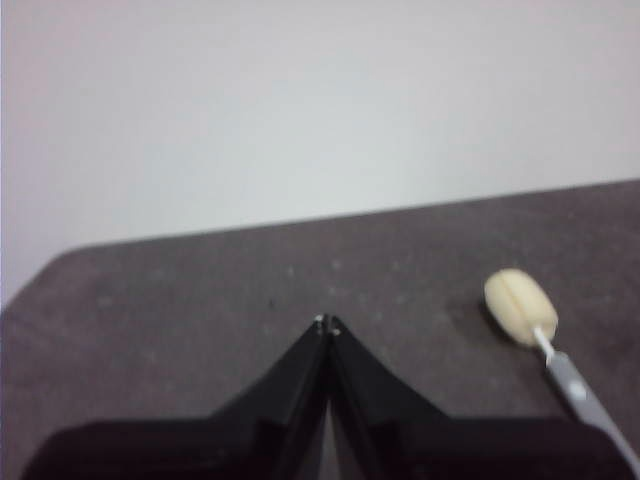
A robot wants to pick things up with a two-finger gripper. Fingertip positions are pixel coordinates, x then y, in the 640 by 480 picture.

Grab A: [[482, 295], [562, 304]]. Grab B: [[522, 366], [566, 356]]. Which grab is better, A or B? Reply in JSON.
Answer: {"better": "B", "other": "off_balance"}

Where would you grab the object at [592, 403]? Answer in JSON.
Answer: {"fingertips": [[512, 353], [572, 352]]}

